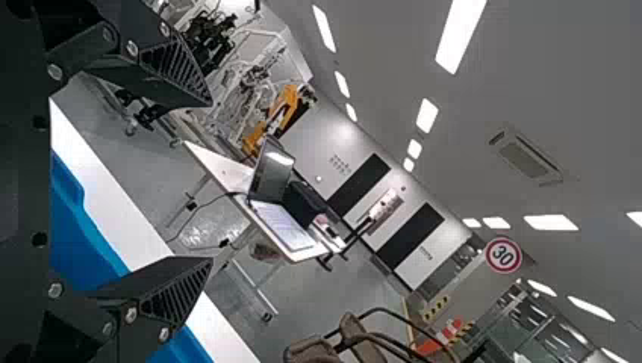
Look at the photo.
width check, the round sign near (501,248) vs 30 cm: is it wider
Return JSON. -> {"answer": true}
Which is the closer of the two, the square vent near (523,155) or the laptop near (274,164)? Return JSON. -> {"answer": "laptop"}
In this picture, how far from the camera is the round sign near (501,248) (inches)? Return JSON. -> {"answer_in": 170.8}
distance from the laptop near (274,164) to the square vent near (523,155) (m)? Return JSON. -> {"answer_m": 3.521}
